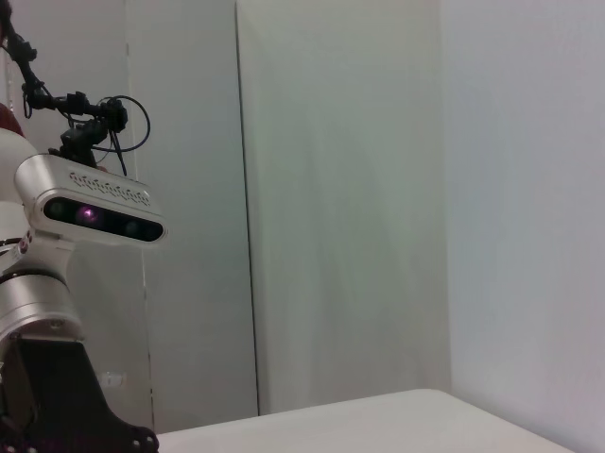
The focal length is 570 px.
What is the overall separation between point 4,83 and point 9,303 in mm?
1552

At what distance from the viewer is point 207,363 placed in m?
2.01

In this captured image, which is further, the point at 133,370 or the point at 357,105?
the point at 133,370

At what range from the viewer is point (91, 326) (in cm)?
186.3

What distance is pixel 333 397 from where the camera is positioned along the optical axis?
1537 mm

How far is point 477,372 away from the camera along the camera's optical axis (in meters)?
0.71

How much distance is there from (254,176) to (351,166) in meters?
0.65

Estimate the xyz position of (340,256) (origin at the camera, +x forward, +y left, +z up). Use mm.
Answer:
(1458, -81, -70)

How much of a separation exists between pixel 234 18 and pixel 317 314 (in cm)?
111.4

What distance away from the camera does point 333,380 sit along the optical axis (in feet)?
5.03

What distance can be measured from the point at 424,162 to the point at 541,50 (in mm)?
535

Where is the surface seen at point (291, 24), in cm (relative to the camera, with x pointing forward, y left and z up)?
(165.3, 5.1, 59.0)

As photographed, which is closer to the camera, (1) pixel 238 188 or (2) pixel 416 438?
(2) pixel 416 438

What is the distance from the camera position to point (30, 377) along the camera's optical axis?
0.36 metres

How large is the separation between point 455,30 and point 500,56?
0.09 meters

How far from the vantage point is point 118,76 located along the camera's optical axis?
6.166 ft

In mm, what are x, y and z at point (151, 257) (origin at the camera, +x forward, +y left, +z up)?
(1934, 531, -95)

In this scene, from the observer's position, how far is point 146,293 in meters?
1.93

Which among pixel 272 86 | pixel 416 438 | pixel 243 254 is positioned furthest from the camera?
pixel 243 254

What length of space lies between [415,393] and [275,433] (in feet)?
0.68

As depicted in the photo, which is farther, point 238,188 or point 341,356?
point 238,188

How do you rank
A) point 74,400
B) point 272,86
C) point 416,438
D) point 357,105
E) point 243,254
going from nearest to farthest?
point 74,400 → point 416,438 → point 357,105 → point 272,86 → point 243,254

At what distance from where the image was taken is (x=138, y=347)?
1923 millimetres
